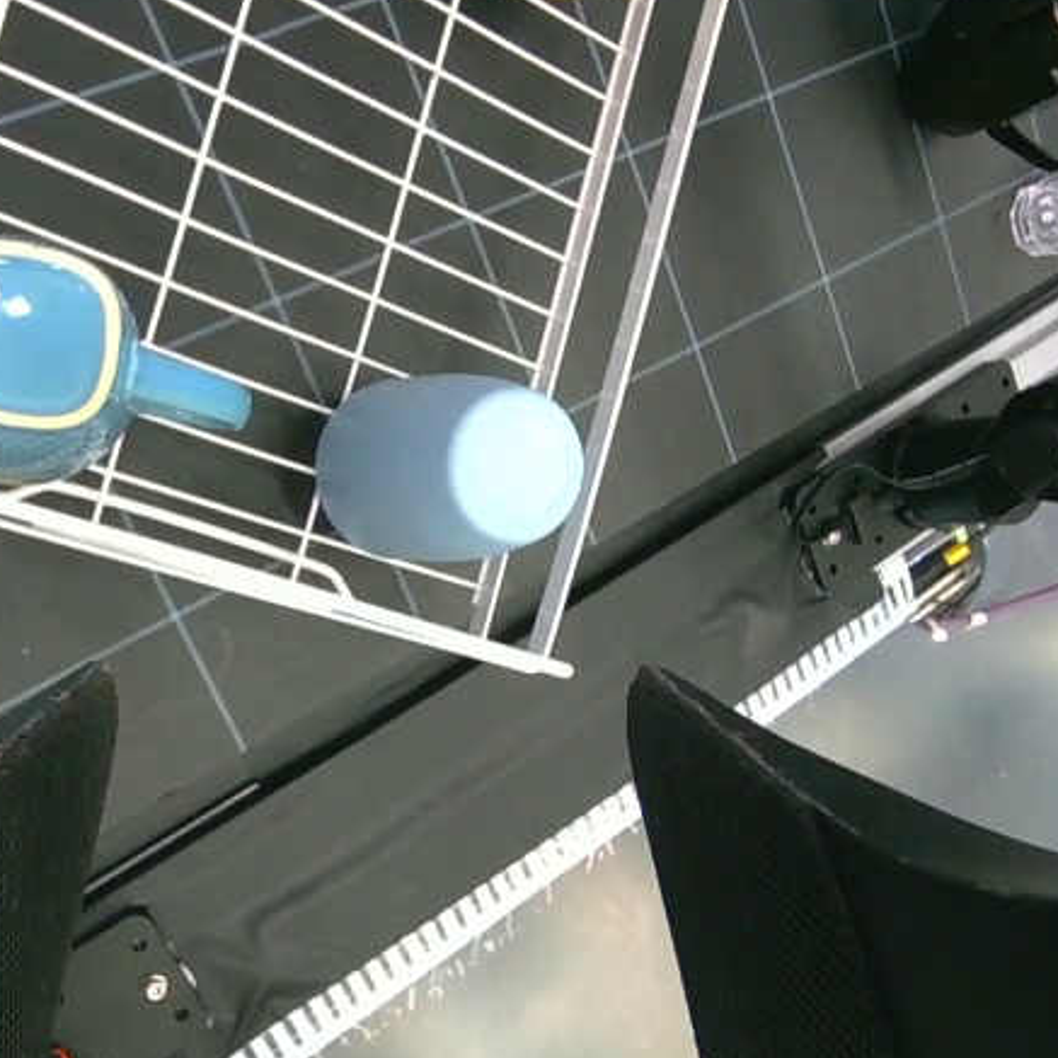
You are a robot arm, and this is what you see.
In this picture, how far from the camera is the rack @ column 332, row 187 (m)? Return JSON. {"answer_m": 0.440}
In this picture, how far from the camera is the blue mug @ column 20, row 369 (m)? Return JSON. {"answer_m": 0.256}
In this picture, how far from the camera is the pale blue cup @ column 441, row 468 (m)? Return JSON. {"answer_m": 0.310}
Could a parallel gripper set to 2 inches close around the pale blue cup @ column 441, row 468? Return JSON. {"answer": false}
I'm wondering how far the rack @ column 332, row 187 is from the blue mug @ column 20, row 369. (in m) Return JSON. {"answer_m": 0.232}
